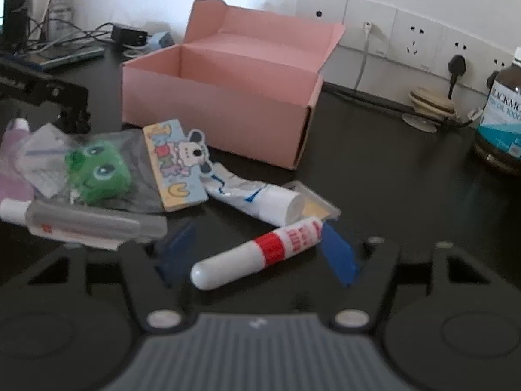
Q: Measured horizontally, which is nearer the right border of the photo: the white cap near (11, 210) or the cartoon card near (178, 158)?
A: The cartoon card
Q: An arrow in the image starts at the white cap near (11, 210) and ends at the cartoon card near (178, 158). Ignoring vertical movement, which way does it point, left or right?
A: Right
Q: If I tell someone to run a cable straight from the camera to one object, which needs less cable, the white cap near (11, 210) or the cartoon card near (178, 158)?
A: The white cap
